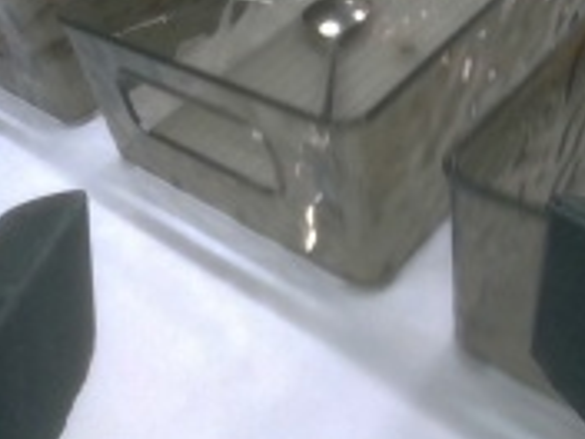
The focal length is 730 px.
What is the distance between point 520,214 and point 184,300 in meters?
0.137

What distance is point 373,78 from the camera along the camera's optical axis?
34.5 cm

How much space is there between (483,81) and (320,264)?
85 mm

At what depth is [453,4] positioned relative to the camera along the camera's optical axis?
0.379m

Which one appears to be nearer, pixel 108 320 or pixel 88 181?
pixel 108 320

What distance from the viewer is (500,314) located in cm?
20.9

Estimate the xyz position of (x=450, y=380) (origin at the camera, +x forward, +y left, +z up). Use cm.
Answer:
(23.0, -4.8, -5.0)

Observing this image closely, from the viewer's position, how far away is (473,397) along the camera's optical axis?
22.4 centimetres

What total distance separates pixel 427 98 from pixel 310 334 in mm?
88

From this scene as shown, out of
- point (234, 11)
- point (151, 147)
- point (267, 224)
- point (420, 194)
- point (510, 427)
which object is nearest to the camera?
point (510, 427)

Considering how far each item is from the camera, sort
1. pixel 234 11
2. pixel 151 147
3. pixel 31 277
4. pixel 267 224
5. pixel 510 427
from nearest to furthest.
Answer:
pixel 31 277, pixel 510 427, pixel 267 224, pixel 151 147, pixel 234 11

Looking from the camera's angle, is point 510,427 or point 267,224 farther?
point 267,224

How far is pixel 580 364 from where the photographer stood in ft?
0.308

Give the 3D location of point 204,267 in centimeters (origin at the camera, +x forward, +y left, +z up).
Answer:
(27.9, 3.4, -1.8)

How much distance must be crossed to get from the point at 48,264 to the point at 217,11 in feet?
0.949

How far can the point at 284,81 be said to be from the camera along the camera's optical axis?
35.4 cm

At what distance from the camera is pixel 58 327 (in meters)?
0.082

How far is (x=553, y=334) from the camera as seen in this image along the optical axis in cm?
9.9

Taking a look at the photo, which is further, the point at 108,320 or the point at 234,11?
the point at 234,11

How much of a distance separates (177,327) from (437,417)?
0.311ft

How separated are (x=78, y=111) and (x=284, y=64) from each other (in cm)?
10.7

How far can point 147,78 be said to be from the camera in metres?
0.258

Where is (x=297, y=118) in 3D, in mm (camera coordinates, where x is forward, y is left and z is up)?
(209, -1, 29)
